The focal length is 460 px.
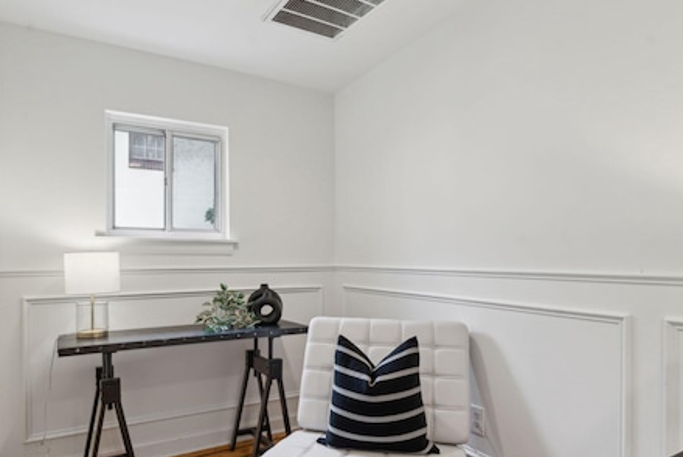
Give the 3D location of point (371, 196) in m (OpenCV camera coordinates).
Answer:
(0.20, -0.20, 3.06)

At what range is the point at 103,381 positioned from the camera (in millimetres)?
2227

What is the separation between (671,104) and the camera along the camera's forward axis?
1581 millimetres

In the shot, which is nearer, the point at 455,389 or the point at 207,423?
the point at 455,389

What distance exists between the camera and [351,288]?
3217 millimetres

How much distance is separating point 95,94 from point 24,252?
980mm

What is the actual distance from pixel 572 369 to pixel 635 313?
345 mm

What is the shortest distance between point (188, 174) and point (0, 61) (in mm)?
1114

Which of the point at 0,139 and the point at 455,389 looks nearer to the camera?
the point at 455,389

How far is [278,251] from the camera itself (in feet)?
10.6

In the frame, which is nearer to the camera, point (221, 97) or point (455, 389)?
point (455, 389)

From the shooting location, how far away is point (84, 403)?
2.53 metres

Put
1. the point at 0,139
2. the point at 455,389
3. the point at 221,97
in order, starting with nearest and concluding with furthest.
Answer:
the point at 455,389, the point at 0,139, the point at 221,97

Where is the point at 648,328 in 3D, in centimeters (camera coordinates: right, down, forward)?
(107, 35, 158)

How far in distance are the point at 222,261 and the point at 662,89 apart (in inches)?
96.7

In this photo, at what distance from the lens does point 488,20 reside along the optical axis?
7.44 ft

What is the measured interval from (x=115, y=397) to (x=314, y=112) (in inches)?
90.1

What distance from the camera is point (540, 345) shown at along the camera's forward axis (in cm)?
192

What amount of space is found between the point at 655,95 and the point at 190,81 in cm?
251

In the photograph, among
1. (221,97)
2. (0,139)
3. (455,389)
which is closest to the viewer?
(455,389)

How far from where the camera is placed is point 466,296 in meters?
2.29

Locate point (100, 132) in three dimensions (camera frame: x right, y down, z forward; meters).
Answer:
(-1.40, -0.55, 2.70)

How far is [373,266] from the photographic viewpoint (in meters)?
3.00
